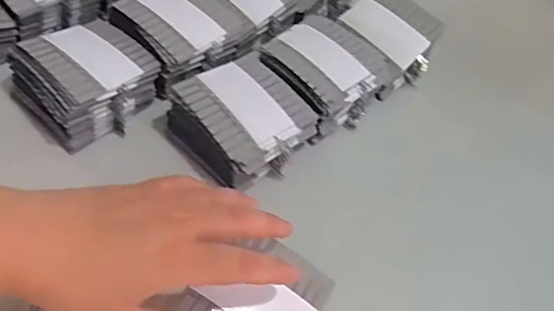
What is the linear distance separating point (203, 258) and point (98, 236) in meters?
0.054

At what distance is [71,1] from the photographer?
17.38 inches

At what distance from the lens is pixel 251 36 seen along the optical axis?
462mm

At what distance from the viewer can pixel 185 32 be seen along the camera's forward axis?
0.421m

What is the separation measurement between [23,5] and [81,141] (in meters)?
0.125

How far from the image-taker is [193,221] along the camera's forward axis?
28.6 centimetres

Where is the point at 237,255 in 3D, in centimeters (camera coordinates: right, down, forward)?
(-2.2, 5.4, 28.0)

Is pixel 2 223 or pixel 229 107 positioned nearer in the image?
pixel 2 223

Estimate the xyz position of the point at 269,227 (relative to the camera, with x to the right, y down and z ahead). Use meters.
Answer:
(-0.005, 0.044, 0.313)

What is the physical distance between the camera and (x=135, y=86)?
0.399 m

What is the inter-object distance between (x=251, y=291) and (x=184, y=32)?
21.5 centimetres

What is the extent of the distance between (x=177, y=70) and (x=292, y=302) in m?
0.202

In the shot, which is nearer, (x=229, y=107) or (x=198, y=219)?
(x=198, y=219)

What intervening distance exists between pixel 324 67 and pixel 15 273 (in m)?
0.280

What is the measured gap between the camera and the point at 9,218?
0.747 feet

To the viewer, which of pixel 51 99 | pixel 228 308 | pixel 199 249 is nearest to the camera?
pixel 199 249

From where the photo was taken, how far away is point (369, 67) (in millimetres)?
432

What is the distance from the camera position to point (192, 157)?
407 mm

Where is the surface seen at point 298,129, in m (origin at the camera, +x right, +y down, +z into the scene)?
(0.016, -0.020, 0.390)

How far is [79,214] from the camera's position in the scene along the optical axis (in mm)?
246

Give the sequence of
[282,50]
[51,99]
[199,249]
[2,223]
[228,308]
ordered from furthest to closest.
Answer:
1. [282,50]
2. [51,99]
3. [228,308]
4. [199,249]
5. [2,223]

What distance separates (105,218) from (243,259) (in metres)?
0.075

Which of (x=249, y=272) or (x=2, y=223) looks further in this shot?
(x=249, y=272)
